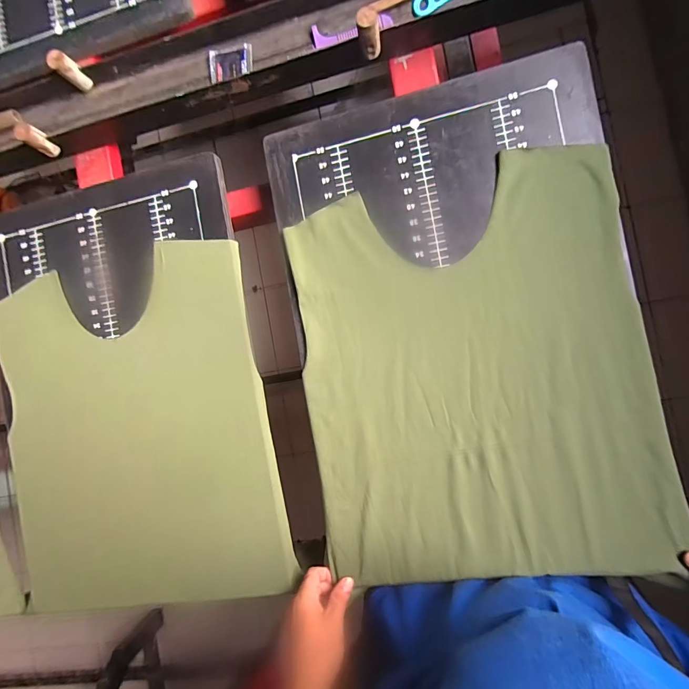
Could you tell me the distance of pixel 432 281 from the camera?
47.2 centimetres

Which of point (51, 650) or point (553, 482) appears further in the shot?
point (51, 650)

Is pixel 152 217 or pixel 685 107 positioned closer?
pixel 152 217

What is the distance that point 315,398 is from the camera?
0.504 metres

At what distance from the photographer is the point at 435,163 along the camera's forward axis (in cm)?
47.1

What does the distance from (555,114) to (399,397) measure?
37.6 cm

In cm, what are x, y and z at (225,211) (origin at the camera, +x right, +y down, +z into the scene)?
(-16.1, -18.0, 52.1)

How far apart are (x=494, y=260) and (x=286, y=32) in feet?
1.302

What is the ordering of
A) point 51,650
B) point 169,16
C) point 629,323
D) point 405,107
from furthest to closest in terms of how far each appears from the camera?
point 51,650
point 169,16
point 405,107
point 629,323

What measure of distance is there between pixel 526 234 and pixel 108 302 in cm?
56.4

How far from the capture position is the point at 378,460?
487 millimetres

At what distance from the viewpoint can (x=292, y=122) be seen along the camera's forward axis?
130.6 centimetres

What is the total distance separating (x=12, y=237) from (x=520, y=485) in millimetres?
781

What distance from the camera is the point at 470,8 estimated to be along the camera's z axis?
0.476 m

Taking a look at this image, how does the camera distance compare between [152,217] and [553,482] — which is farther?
[152,217]

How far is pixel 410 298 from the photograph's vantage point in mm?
477

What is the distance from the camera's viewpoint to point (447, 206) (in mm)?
467

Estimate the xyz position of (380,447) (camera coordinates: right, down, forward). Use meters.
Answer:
(0.045, 0.130, 0.487)

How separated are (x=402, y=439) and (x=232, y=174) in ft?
4.108

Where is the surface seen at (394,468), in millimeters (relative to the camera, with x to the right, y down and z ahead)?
(63, 155, 484)

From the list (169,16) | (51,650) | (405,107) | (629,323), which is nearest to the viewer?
(629,323)

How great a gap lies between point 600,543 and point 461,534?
151mm

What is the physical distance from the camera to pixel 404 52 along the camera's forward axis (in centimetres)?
49.0
